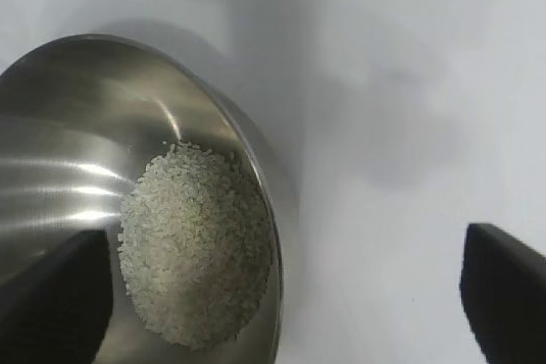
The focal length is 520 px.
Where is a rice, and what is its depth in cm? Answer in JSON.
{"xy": [192, 249], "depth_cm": 30.5}
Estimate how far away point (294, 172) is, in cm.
28.7
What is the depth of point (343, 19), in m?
0.280
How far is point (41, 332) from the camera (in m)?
0.089
